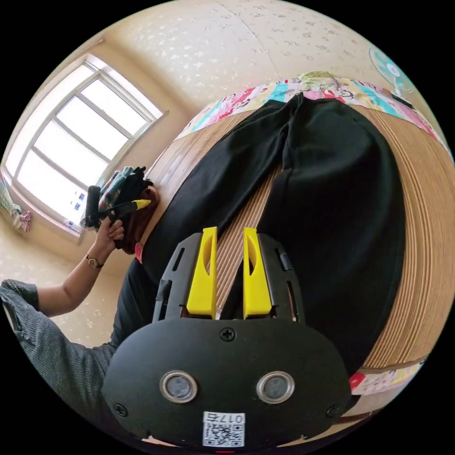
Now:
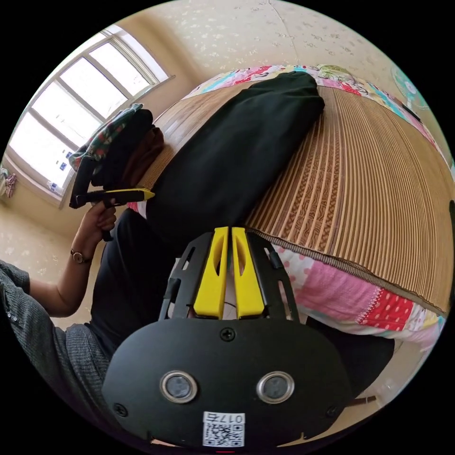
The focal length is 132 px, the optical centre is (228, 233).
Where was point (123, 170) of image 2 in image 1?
[128, 228]
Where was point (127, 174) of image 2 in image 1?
[132, 230]
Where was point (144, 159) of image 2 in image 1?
[144, 216]
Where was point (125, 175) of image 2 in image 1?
[131, 231]
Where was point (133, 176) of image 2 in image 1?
[138, 231]
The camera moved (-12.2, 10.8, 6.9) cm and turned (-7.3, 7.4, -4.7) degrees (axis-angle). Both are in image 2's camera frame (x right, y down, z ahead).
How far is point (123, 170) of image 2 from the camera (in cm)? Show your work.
Same point in image 1: (128, 228)
Lens distortion: too large to triangulate
Depth ≈ 36.3 cm
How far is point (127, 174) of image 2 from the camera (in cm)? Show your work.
Same point in image 1: (132, 230)
Lens distortion: too large to triangulate
Depth ≈ 38.5 cm
